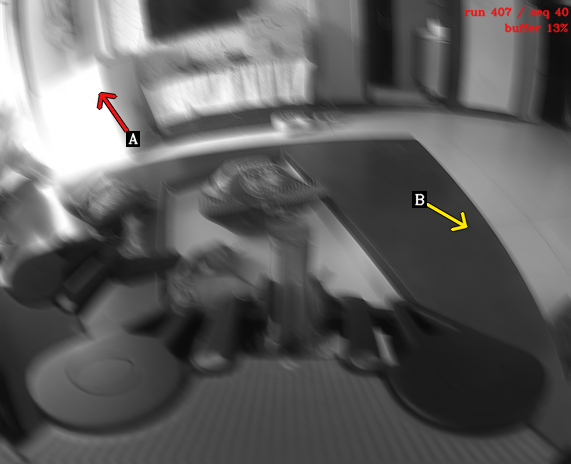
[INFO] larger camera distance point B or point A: point A
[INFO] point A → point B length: 2.101 m
